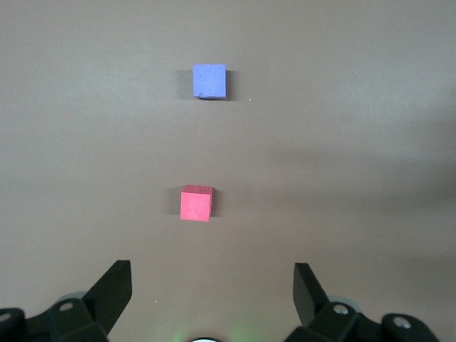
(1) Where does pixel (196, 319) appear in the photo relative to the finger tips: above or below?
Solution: below
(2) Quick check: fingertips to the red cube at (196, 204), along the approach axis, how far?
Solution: 40.6 cm
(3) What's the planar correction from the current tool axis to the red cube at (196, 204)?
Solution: left: 6.1 cm and down: 3.6 cm
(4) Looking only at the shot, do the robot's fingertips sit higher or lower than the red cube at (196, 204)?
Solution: lower
